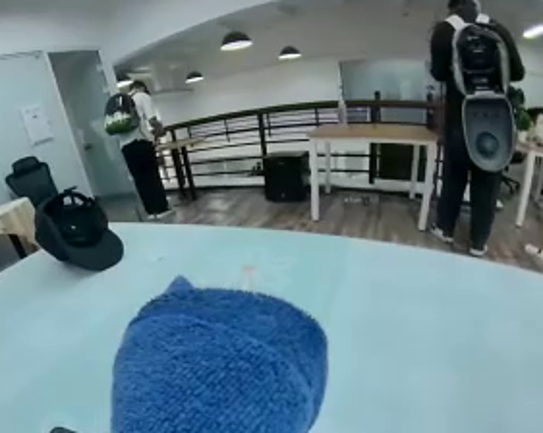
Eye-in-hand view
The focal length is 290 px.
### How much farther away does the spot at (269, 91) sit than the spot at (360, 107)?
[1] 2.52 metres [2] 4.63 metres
1

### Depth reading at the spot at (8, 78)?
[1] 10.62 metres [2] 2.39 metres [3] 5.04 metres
2

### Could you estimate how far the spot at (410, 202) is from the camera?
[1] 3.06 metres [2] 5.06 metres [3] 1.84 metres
1

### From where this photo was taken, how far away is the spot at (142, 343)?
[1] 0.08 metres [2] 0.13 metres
1

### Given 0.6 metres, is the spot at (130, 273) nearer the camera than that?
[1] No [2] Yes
2

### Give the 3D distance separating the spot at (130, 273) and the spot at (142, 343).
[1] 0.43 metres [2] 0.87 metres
1

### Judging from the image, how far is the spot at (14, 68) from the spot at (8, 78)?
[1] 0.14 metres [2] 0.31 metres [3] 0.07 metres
1

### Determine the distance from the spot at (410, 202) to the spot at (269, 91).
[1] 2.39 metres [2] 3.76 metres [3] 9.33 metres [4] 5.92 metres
2

